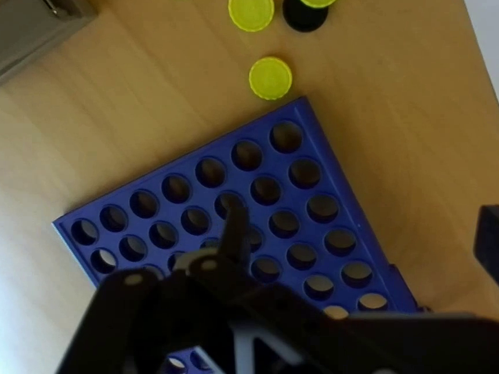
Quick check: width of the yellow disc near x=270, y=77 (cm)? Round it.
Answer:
Something like 3 cm.
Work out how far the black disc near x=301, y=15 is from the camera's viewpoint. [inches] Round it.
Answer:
11 in, roughly.
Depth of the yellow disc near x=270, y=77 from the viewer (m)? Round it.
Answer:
Estimated at 0.31 m.
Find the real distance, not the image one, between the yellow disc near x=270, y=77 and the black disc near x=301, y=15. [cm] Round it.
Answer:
~5 cm
